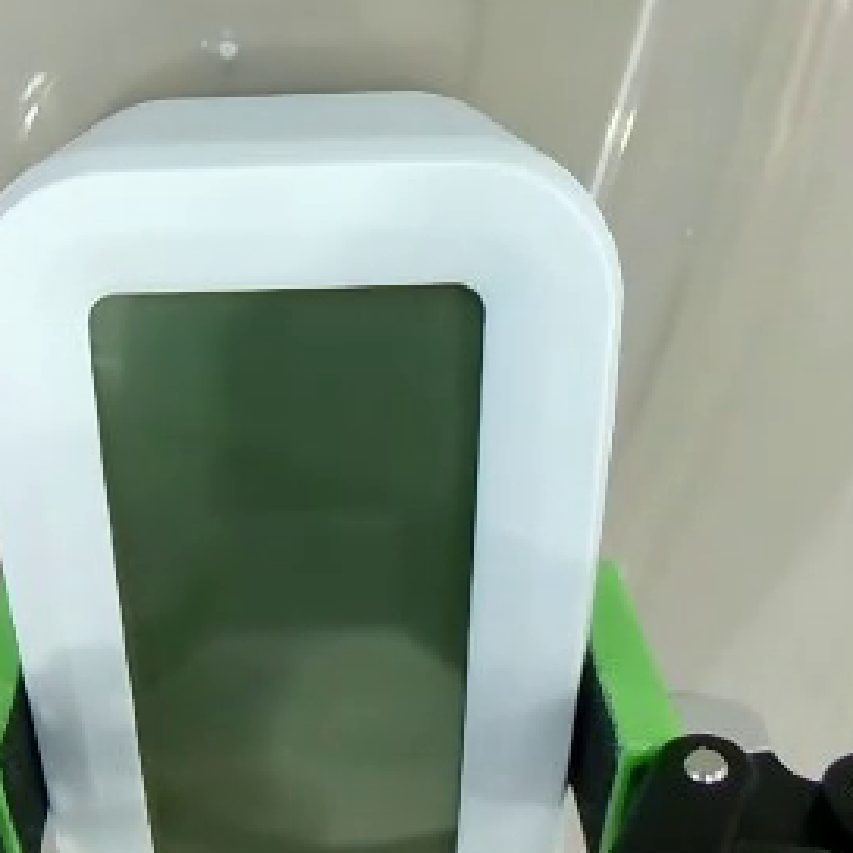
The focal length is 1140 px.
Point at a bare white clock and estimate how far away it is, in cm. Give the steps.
Location: (293, 509)
Edge pixels: (4, 552), (596, 538)
Span in pixels = sqrt((596 - 4)**2 + (552 - 538)**2) = 592 px
Real span ~ 6.0 cm
Distance = focal length * real span / span in pixels = 1140 * 6.0 / 592 = 11.6 cm
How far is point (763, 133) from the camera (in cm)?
16.4
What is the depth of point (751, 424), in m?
0.18
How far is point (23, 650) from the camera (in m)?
0.12
